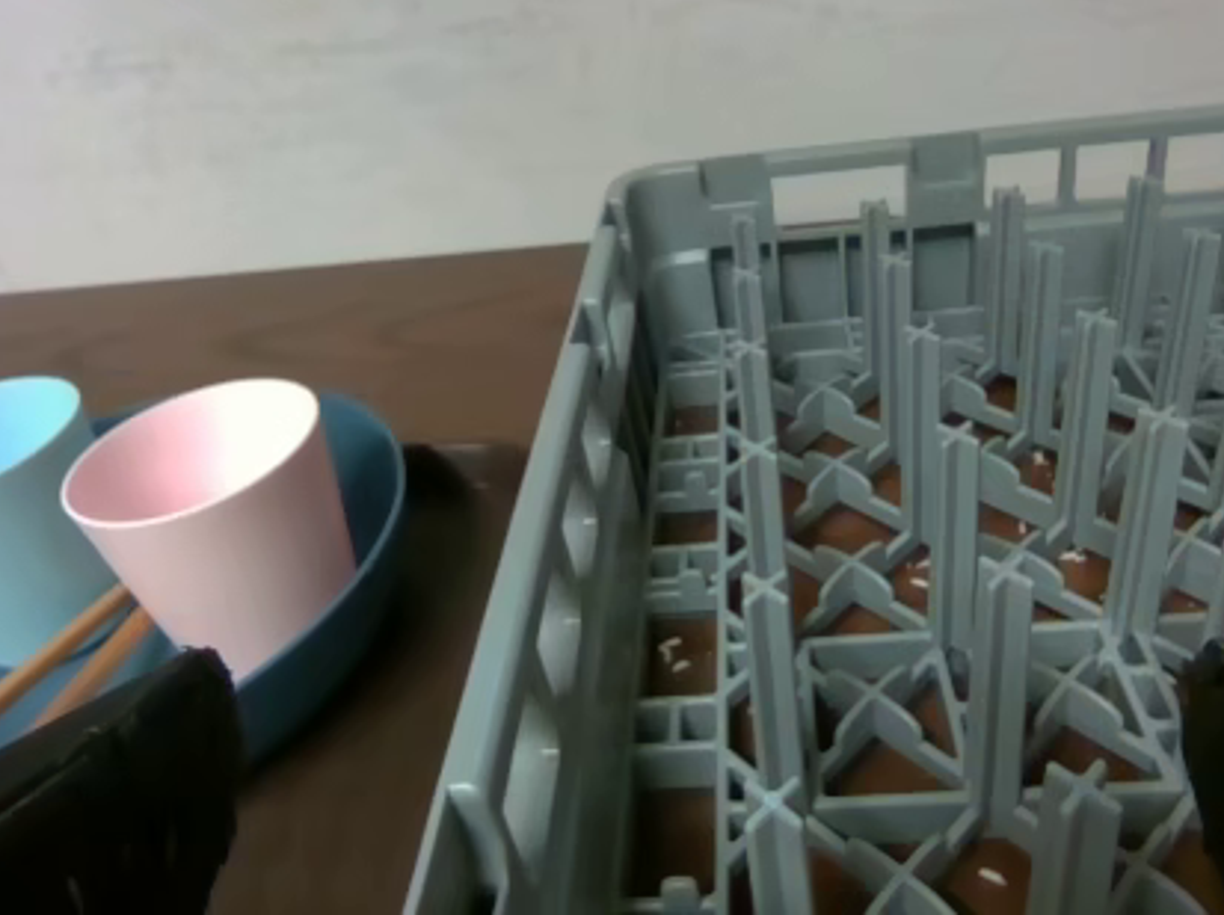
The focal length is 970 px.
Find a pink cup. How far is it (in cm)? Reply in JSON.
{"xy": [197, 555], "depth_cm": 25.9}
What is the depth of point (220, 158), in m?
0.613
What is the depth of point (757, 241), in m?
0.441
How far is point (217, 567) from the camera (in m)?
0.264
